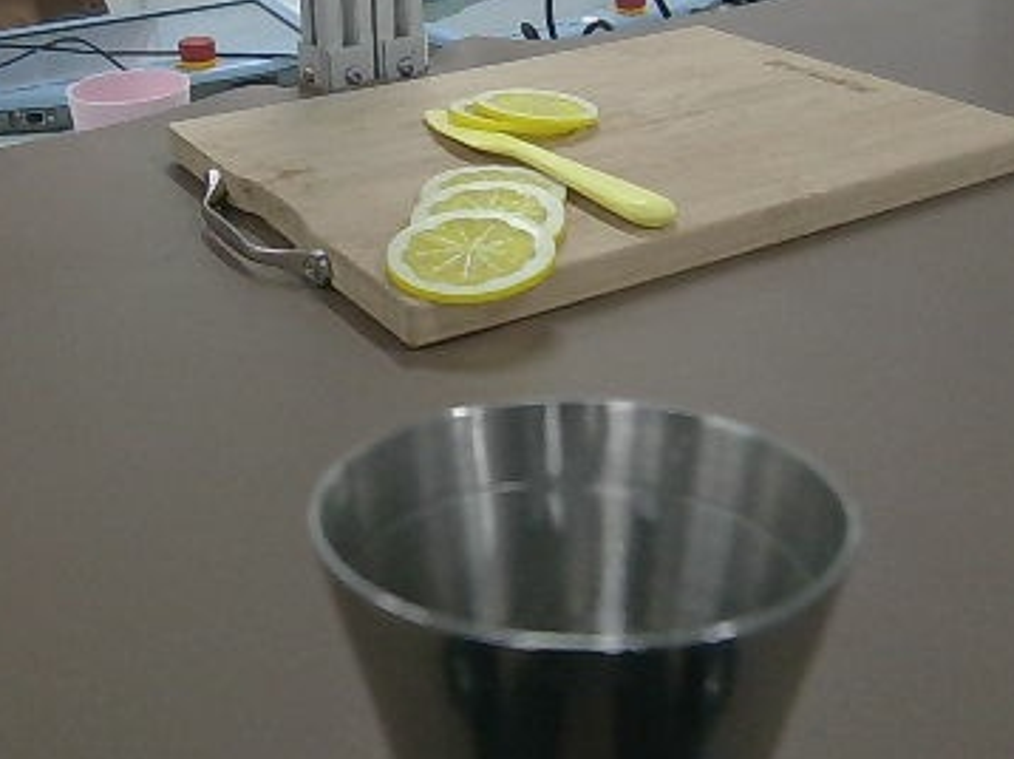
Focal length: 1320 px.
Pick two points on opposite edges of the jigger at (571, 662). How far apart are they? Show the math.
Real size: about 4.1 cm
Endpoints: (361, 662), (805, 662)
Size in the image = 805 - 361 = 444 px
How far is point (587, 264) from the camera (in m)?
0.468
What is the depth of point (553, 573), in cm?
14.3
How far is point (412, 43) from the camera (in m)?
0.723
